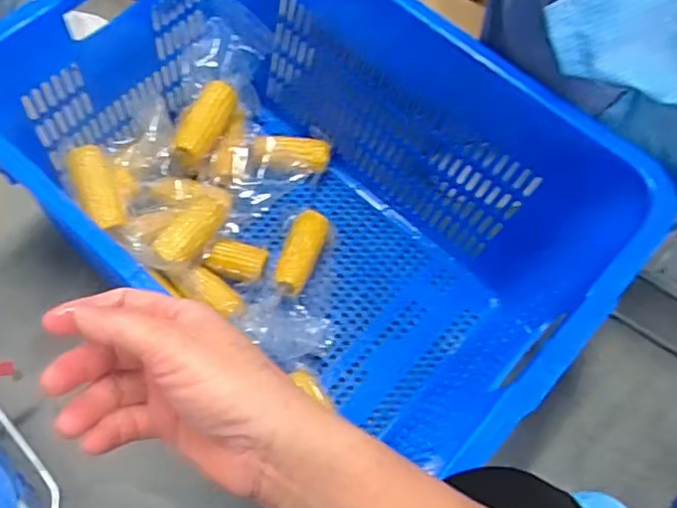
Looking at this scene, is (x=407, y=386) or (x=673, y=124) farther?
(x=407, y=386)

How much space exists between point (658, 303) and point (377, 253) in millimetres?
402

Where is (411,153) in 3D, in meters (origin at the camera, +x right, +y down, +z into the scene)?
(0.087, -0.125, 0.814)

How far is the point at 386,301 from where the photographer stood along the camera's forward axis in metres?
0.854

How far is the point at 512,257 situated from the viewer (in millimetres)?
813

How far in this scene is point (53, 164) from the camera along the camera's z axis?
30.10 inches

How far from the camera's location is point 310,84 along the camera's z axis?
85.2 cm

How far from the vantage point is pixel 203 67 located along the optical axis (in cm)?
83.8

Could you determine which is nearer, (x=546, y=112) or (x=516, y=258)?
(x=546, y=112)

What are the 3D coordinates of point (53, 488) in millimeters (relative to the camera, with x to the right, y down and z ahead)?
(-246, 203, 500)

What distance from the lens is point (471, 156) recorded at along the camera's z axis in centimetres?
75.2

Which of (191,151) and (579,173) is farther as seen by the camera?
(191,151)

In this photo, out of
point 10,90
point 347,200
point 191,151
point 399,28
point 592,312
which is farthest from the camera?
point 347,200

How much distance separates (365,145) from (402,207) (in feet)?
0.327

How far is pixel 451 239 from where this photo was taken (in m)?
0.870

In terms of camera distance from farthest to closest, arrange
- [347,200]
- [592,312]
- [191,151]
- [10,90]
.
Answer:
[347,200] → [191,151] → [10,90] → [592,312]

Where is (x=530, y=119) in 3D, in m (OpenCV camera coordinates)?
(0.188, -0.133, 0.673)

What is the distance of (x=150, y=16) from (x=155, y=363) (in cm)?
59.4

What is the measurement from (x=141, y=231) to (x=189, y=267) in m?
0.074

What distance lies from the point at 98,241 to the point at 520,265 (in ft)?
1.688

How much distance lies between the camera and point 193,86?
0.847 metres

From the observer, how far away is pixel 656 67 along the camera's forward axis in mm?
614

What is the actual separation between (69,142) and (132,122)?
0.109m
